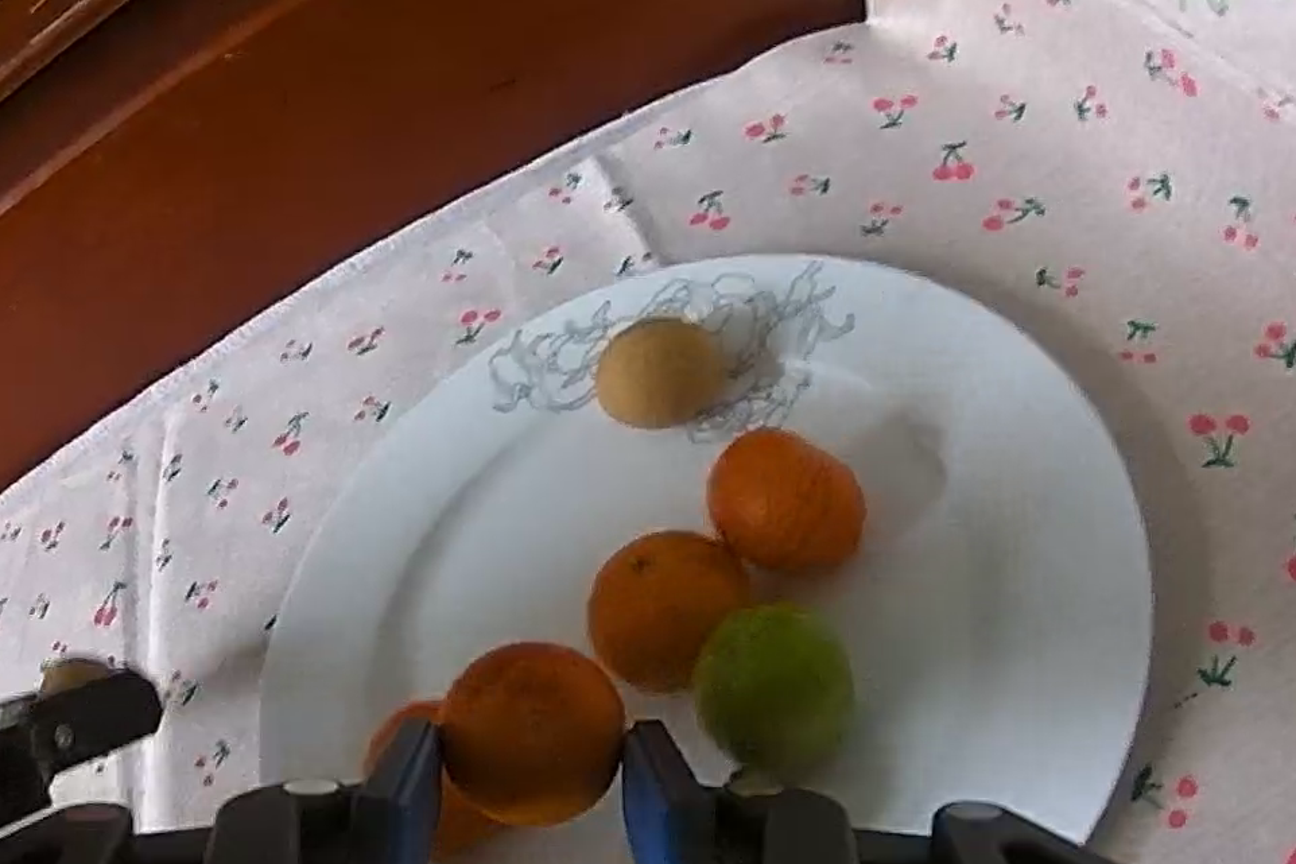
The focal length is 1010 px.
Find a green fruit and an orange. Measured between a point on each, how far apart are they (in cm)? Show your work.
Green fruit: at (775, 681), depth ≈ 16.8 cm
Orange: at (535, 723), depth ≈ 13.8 cm
Difference across the image ≈ 4.2 cm
Depth difference = 16.8 - 13.8 = 3.0 cm
Straight-line distance = √(difference across the image² + depth difference²) = √(4.2² + 3.0²) = 5.2 cm
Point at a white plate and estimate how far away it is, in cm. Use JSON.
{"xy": [992, 608], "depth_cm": 18.3}
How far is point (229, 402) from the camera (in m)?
0.36
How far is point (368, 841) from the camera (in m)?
0.10
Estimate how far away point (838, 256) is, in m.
0.24
